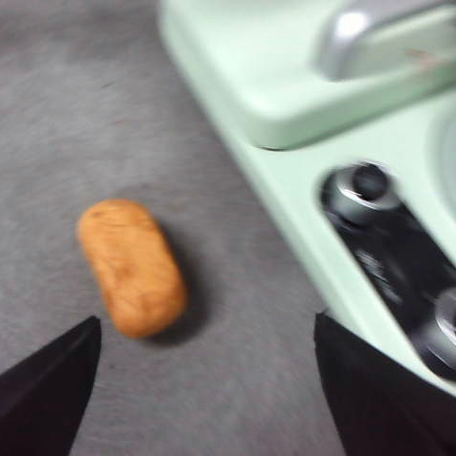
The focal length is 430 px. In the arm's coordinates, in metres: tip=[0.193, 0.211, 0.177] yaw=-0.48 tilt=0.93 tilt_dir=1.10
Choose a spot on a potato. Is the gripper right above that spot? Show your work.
Potato: at (124, 244)
Where the gripper would land: (206, 414)
Error right in the picture ≈ -0.050 m
Error up in the picture ≈ 0.085 m
Picture right, in the arm's axes = (cos(yaw), sin(yaw)) = (cos(-0.48), sin(-0.48)) = (0.887, -0.462)
Picture up, in the arm's axes = (-sin(yaw), cos(yaw)) = (0.462, 0.887)
Move = error right * picture right + error up * picture up = -0.050 * (0.887, -0.462) + 0.085 * (0.462, 0.887) = (-0.005, 0.098) m
New position = tip + move = (0.193, 0.211) + (-0.005, 0.098) = (0.188, 0.309) m
Distance to move = sqrt((-0.005)^2 + 0.098^2) = 0.098 m
Lined up (within 0.02 m)? 0.098 >= 0.02, so no
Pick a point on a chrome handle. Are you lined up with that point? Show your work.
Chrome handle: at (363, 16)
Where the gripper would land: (206, 414)
Error right in the picture ≈ 0.083 m
Error up in the picture ≈ 0.183 m
Picture right, in the arm's axes = (cos(yaw), sin(yaw)) = (cos(-0.48), sin(-0.48)) = (0.887, -0.462)
Picture up, in the arm's axes = (-sin(yaw), cos(yaw)) = (0.462, 0.887)
Move = error right * picture right + error up * picture up = 0.083 * (0.887, -0.462) + 0.183 * (0.462, 0.887) = (0.158, 0.124) m
New position = tip + move = (0.193, 0.211) + (0.158, 0.124) = (0.351, 0.335) m
Distance to move = sqrt(0.158^2 + 0.124^2) = 0.201 m
Lined up (within 0.02 m)? 0.201 >= 0.02, so no
